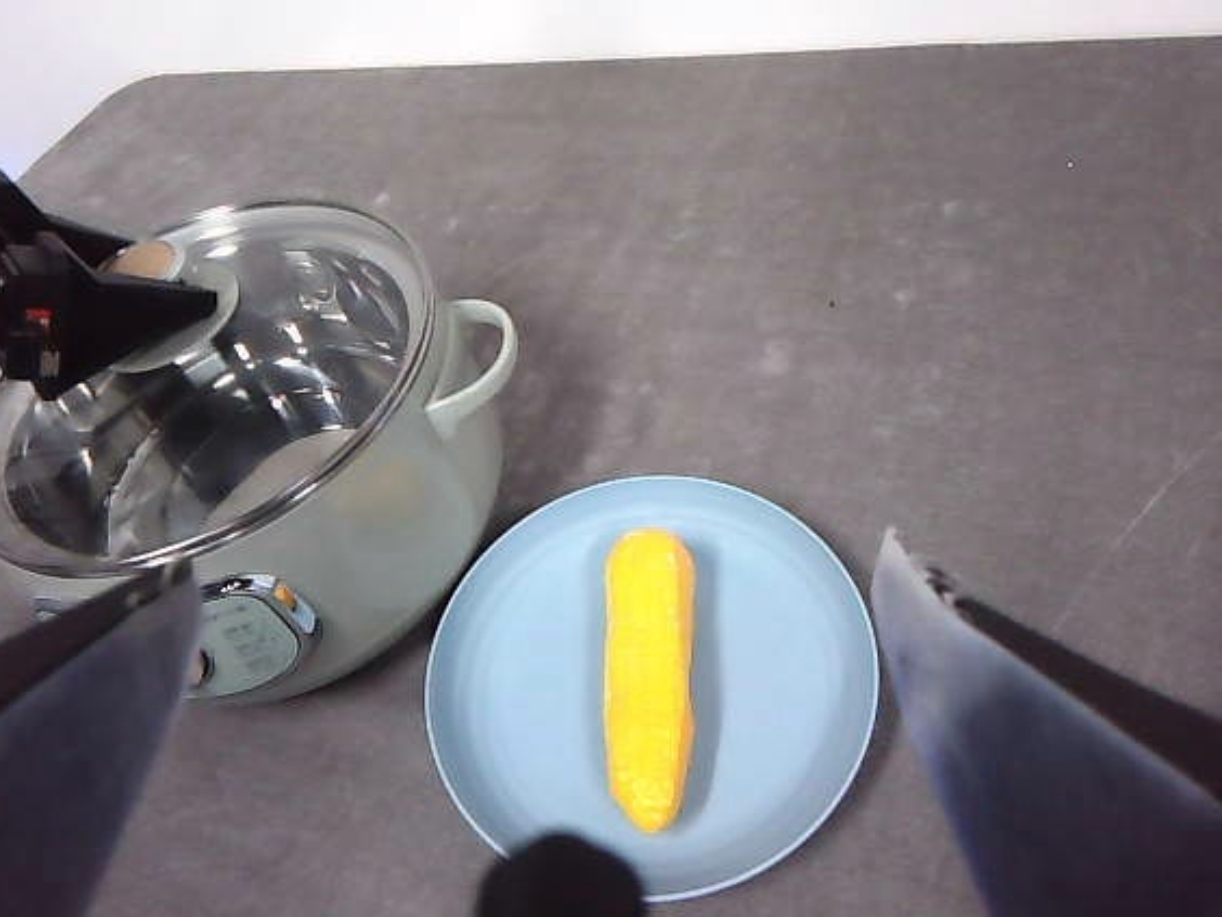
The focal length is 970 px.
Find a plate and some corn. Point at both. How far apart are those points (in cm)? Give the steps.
Plate: at (789, 746), depth ≈ 41.1 cm
Corn: at (648, 677), depth ≈ 41.1 cm
Offset across the image ≈ 6.5 cm
Depth offset = 41.1 - 41.1 = 0.0 cm
Distance = √(offset across the image² + depth offset²) = √(6.5² + 0.0²) = 6.5 cm
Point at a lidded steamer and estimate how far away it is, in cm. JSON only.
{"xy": [380, 530], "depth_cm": 42.9}
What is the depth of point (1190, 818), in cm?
7.9
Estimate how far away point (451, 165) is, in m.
0.782
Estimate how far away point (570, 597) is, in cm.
48.3
